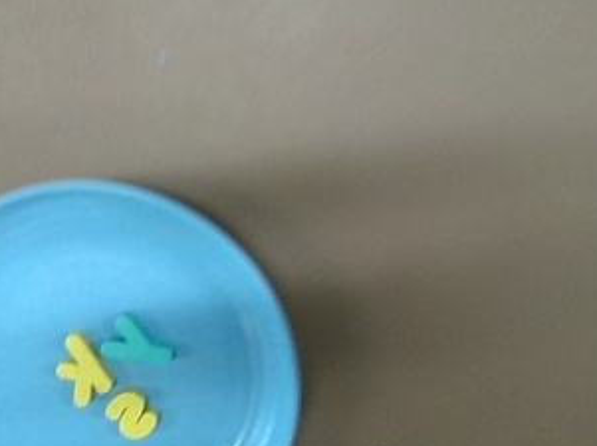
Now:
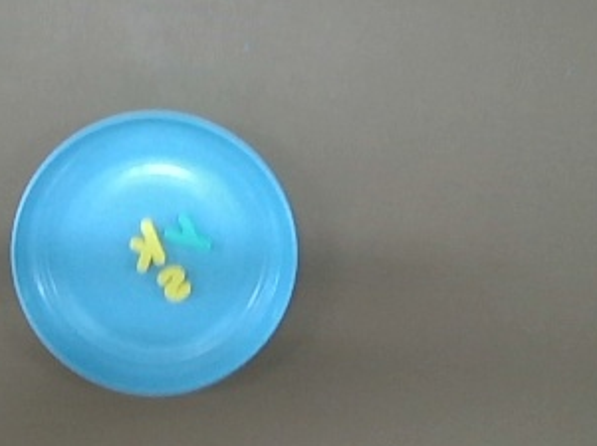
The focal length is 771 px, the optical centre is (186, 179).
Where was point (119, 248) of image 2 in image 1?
[46, 378]
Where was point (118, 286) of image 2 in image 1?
[55, 432]
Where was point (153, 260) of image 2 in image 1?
[95, 388]
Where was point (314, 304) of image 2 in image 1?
[342, 405]
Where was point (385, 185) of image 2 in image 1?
[413, 215]
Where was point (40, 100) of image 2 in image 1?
out of view
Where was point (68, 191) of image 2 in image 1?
out of view
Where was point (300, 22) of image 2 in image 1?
[234, 2]
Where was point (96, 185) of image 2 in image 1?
out of view
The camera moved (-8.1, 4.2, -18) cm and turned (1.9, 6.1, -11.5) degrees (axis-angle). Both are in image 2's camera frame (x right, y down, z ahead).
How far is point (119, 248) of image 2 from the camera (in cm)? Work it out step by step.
Match in image 1: (46, 378)
Lens distortion: small
Corrected for the turn = (46, 378) rotated by (-1.9, -6.1, 11.5) degrees = (-83, 370)
Parallax in x = -83 − 119 = -202 px
Pixels from centre = -83 − 186 = -269 px
Depth = (focal length × move right − pixels from centre × move ahead) / parallax = (771 × (-8.1) − (-269) × (-18)) / (-202) = (-6245.1 − 4842) / (-202) = -11087.1 / (-202) = 54.9 cm
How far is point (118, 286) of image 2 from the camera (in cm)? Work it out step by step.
Match in image 1: (55, 432)
Lens distortion: small
Corrected for the turn = (55, 432) rotated by (-1.9, -6.1, 11.5) degrees = (-86, 427)
Parallax in x = -86 − 118 = -204 px
Pixels from centre = -86 − 186 = -272 px
Depth = (focal length × move right − pixels from centre × move ahead) / parallax = (771 × (-8.1) − (-272) × (-18)) / (-204) = (-6245.1 − 4896) / (-204) = -11141.1 / (-204) = 54.6 cm
